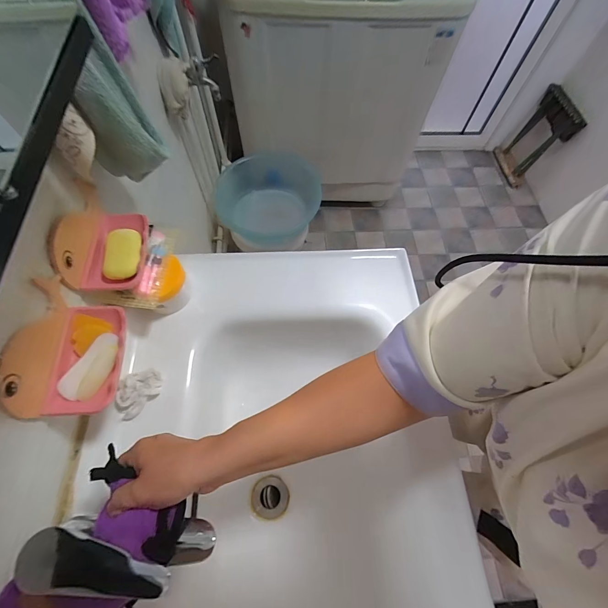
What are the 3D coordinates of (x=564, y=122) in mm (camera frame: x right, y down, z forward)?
(1120, -779, 1345)

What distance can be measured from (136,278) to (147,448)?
0.230 metres

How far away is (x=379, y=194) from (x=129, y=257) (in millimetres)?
1303

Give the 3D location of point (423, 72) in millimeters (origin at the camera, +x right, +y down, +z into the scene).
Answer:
(381, -738, 995)

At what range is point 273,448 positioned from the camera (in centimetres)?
29.4

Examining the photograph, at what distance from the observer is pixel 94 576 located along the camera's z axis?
24.9cm

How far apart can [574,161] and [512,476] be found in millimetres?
1754

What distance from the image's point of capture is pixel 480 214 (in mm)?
1508

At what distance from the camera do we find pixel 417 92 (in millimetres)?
1076

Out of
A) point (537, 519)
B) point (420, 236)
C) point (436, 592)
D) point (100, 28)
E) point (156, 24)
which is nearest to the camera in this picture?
point (537, 519)

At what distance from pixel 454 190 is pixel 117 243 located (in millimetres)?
1610

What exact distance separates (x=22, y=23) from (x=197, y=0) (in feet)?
1.519

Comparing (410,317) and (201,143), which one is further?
(201,143)

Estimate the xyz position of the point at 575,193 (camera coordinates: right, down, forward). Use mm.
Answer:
(1288, -525, 1484)

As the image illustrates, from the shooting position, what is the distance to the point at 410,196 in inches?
61.32

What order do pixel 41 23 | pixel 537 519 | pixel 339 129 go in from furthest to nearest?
pixel 339 129 → pixel 41 23 → pixel 537 519

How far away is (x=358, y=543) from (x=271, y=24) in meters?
1.271

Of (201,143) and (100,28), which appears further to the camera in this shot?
(201,143)

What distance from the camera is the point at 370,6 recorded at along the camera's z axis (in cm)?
83.9

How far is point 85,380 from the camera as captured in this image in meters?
0.354

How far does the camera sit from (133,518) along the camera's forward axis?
281mm

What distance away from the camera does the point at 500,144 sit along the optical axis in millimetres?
1627

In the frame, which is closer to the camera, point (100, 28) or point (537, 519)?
point (537, 519)
